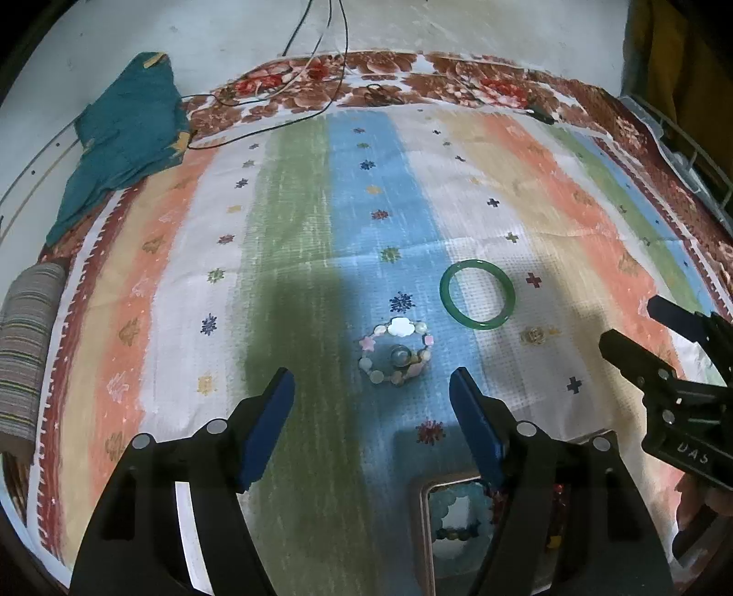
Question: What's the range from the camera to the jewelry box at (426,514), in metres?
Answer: Maybe 0.114 m.

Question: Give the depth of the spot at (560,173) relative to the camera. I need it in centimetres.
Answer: About 37.4 cm from the camera.

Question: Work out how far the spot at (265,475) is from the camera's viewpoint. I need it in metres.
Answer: Roughly 0.173 m.

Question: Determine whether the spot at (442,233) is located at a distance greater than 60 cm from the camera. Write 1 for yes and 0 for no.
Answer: 0

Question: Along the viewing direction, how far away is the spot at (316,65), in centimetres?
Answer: Looks like 58.4 cm.

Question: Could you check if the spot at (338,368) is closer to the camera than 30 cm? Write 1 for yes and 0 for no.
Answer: 1

